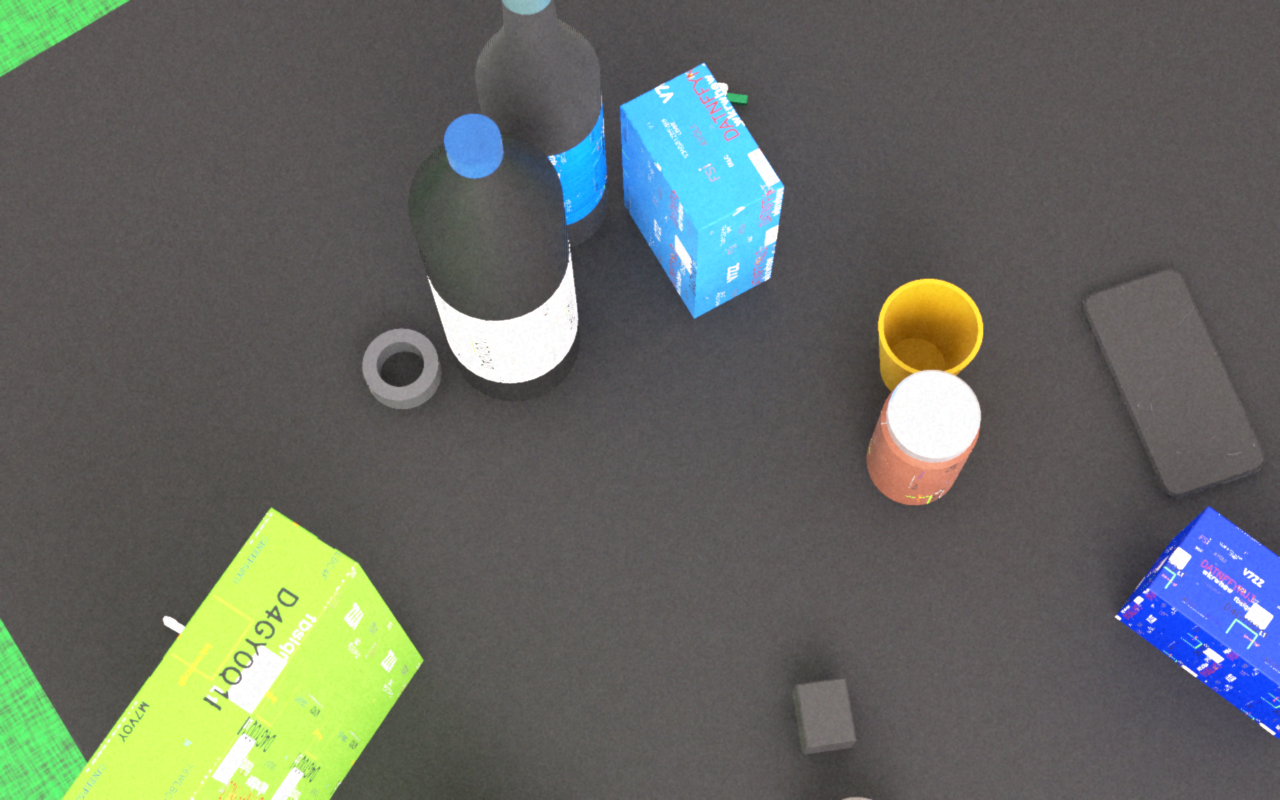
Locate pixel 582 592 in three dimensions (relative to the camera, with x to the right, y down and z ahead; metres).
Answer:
(-0.038, 0.126, 1.228)

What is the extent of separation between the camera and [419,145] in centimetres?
132.9

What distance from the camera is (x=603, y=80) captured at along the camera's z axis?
4.409 ft

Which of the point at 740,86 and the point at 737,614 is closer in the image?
the point at 737,614

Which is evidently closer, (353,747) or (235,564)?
(235,564)

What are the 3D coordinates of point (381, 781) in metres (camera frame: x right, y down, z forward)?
(-0.164, 0.242, 1.192)

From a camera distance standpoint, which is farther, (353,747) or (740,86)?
(740,86)

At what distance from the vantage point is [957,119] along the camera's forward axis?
133.1 cm

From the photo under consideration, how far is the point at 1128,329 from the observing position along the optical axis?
1272 millimetres

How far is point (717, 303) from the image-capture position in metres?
1.283

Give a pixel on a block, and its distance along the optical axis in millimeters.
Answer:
(824,716), 1166 millimeters

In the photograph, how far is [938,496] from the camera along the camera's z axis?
123.2 cm

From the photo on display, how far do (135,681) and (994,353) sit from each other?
60.9cm

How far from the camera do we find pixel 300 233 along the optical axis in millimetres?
1309

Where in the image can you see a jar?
(923, 437)

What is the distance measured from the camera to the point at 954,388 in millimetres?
1152

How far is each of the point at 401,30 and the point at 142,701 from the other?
0.602 metres

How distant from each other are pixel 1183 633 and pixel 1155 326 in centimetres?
22.6

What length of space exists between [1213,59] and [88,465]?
0.836 metres
